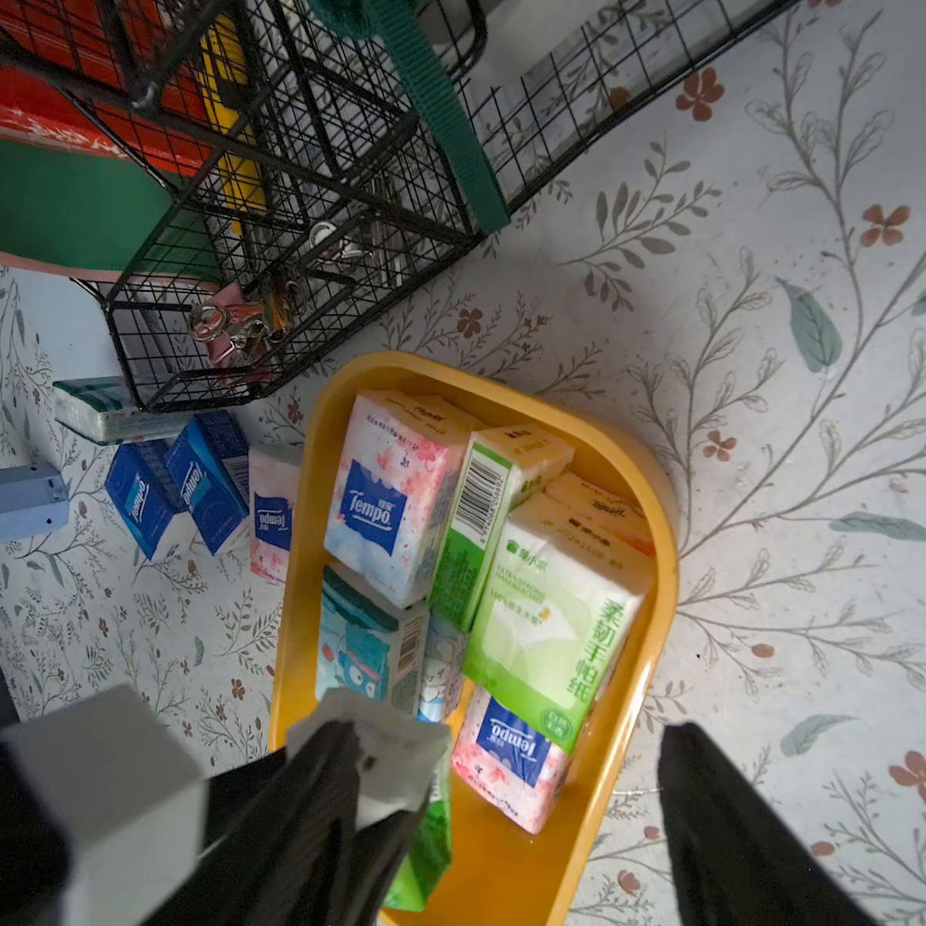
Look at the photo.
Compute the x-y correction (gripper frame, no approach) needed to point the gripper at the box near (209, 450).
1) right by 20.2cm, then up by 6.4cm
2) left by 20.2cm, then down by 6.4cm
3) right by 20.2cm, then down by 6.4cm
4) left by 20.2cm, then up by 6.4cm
2)

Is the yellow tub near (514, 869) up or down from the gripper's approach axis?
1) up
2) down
2)

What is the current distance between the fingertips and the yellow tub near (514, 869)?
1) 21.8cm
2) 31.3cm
1)

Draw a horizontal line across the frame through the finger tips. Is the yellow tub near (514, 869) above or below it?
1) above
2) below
2)

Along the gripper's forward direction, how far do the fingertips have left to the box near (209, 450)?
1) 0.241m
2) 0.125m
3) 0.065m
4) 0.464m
1)

